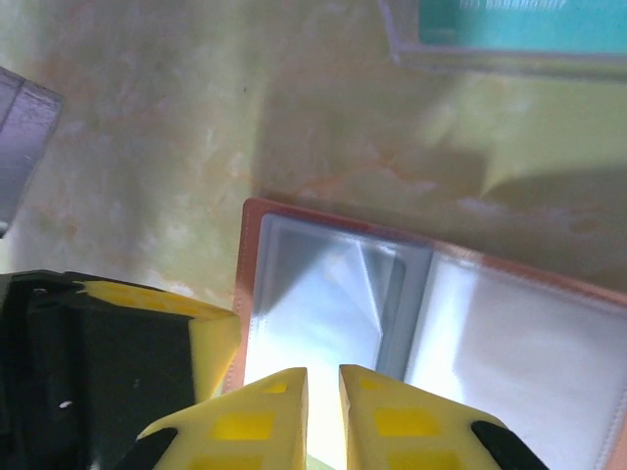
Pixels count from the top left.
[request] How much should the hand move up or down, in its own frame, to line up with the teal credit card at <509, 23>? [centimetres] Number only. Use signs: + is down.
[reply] -8.2
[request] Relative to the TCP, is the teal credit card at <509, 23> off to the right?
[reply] Yes.
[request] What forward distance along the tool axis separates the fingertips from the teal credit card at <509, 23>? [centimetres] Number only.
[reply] 5.7
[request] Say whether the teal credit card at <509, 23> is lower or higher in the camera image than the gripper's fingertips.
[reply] Higher.
